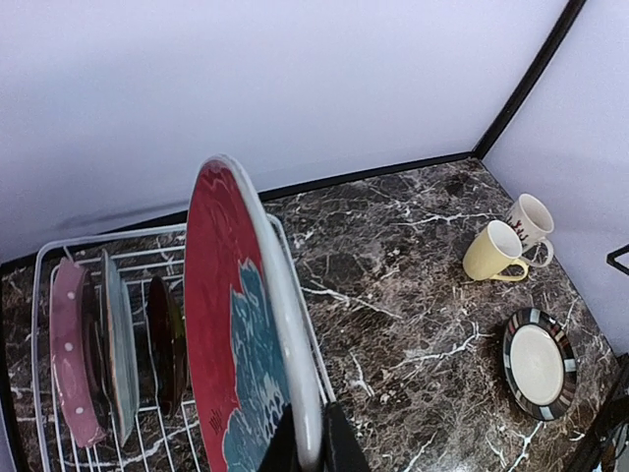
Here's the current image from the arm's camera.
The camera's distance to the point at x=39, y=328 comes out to 36.0 cm.
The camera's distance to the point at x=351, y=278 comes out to 52.9 cm.
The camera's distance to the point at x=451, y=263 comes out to 59.7 cm.
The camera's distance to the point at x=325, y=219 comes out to 58.8 cm.
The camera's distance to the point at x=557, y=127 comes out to 66.2 cm.
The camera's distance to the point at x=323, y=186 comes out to 63.4 cm.
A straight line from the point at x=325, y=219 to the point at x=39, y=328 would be 49.5 cm long.
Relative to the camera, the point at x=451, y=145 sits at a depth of 80.1 cm.
